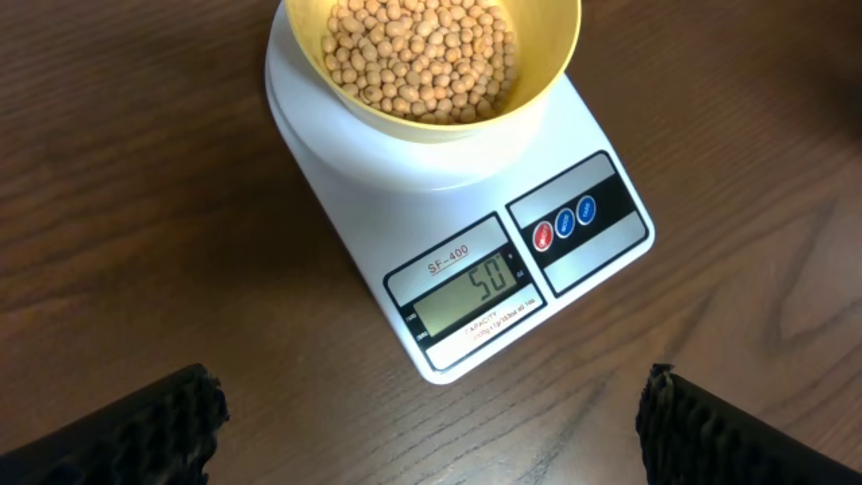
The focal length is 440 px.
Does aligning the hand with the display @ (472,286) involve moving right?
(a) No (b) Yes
(b) Yes
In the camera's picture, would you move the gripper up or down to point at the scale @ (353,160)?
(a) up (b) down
(a) up
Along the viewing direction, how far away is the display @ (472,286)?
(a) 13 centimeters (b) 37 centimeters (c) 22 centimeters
(c) 22 centimeters
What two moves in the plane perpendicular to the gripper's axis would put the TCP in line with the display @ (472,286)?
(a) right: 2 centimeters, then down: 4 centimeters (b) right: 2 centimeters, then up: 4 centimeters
(a) right: 2 centimeters, then down: 4 centimeters
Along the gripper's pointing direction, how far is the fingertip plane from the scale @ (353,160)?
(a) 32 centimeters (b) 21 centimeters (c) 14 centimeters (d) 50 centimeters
(c) 14 centimeters
